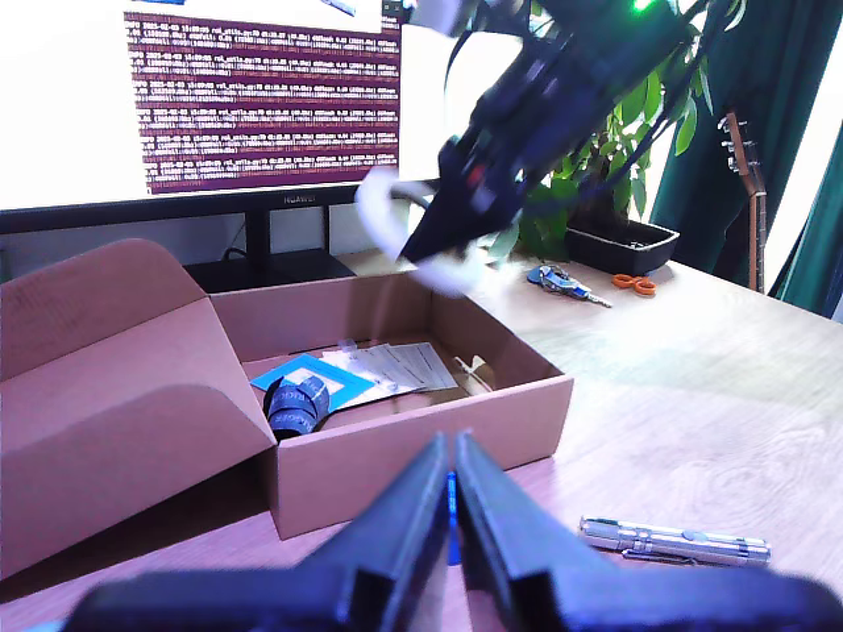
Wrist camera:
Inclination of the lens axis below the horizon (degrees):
26 degrees
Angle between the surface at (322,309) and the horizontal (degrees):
88 degrees
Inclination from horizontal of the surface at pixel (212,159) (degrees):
90 degrees
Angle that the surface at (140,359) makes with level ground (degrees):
19 degrees
